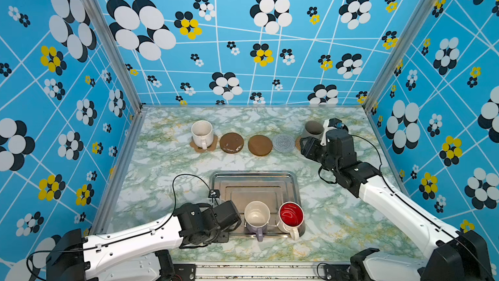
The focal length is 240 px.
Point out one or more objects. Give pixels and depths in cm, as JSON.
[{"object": "grey silicone round coaster", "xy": [283, 143], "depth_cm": 107.6}, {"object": "red interior white mug", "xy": [291, 214], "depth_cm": 86.0}]
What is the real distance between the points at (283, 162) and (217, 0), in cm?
68.6
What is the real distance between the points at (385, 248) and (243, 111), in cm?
78.6
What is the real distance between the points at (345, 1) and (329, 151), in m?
0.590
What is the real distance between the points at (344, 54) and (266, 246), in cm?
84.5
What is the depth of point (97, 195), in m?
0.932
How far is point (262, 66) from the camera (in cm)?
109.6
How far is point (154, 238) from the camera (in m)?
0.487
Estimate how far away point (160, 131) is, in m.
1.133
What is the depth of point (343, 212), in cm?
88.6
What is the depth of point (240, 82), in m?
1.174
